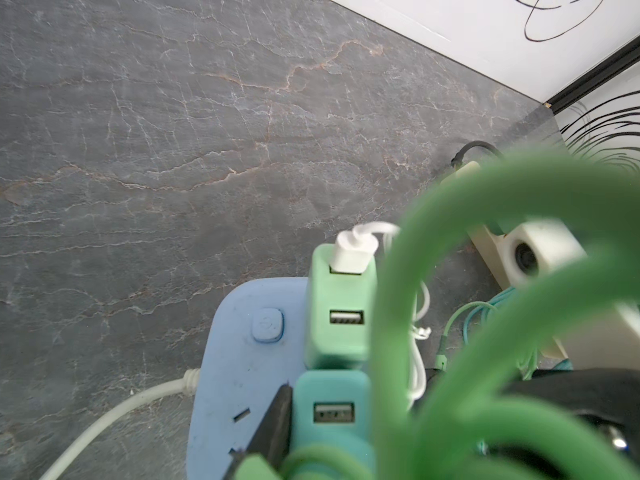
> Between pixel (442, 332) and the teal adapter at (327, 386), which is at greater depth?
pixel (442, 332)
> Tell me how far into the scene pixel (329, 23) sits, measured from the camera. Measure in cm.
approx. 34.8 cm
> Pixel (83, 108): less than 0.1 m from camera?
no
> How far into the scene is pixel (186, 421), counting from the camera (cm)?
approx. 16.9 cm
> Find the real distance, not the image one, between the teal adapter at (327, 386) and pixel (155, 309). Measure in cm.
approx. 14.8 cm
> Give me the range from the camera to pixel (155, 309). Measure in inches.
approx. 7.1 in
